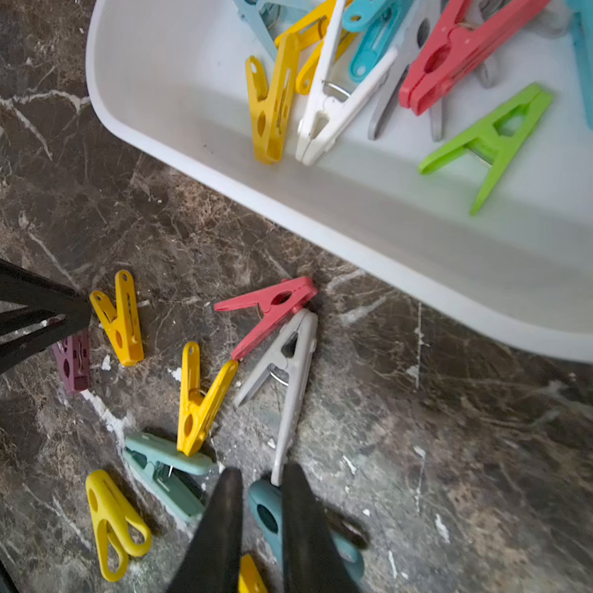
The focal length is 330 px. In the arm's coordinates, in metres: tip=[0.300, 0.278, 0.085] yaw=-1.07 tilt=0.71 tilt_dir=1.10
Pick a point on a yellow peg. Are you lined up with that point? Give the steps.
Yellow peg: pixel (250, 573)
Where the gripper would land, going straight down: (328, 423)
Gap right in the picture ≈ -0.039 m
Gap up in the picture ≈ -0.072 m
Picture right, in the arm's axes = (cos(yaw), sin(yaw)) = (cos(-1.07), sin(-1.07)) = (0.480, -0.877)
Picture up, in the arm's axes = (-sin(yaw), cos(yaw)) = (0.877, 0.480)
Move = gap right × picture right + gap up × picture up = -0.039 × (0.480, -0.877) + (-0.072) × (0.877, 0.480) = (-0.082, 0.000) m
Target = tip + move = (0.300, 0.278) + (-0.082, 0.000) = (0.218, 0.278) m
Length of the move = √((-0.082)² + 0.000²) = 0.082 m
Lined up (within 0.02 m)? 0.082 ≥ 0.02, so no
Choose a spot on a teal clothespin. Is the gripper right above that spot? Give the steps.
Teal clothespin: pixel (265, 514)
Where the gripper would land, going straight down: (328, 423)
Gap right in the picture ≈ -0.028 m
Gap up in the picture ≈ -0.041 m
Picture right, in the arm's axes = (cos(yaw), sin(yaw)) = (cos(-1.07), sin(-1.07)) = (0.480, -0.877)
Picture up, in the arm's axes = (-sin(yaw), cos(yaw)) = (0.877, 0.480)
Move = gap right × picture right + gap up × picture up = -0.028 × (0.480, -0.877) + (-0.041) × (0.877, 0.480) = (-0.049, 0.005) m
Target = tip + move = (0.300, 0.278) + (-0.049, 0.005) = (0.251, 0.283) m
Length of the move = √((-0.049)² + 0.005²) = 0.049 m
Lined up (within 0.02 m)? 0.049 ≥ 0.02, so no
